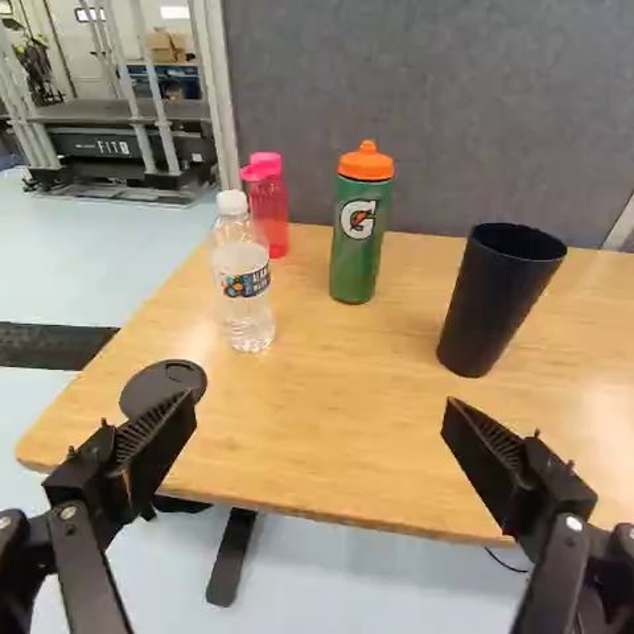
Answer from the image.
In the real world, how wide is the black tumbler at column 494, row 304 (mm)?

79 mm

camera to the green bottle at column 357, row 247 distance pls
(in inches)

16.9 in

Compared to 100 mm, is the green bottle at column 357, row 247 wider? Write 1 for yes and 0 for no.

0

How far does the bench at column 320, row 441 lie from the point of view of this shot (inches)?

12.5 in

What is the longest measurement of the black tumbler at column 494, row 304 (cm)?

17.8 cm

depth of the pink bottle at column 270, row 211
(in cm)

54.4 cm

